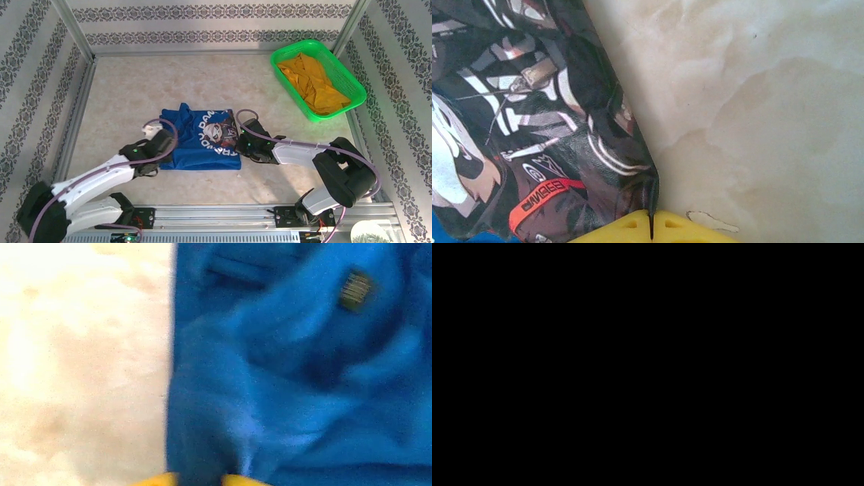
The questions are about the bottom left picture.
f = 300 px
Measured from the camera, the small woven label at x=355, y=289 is 6 inches away.
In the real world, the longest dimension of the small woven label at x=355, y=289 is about 1 inch.
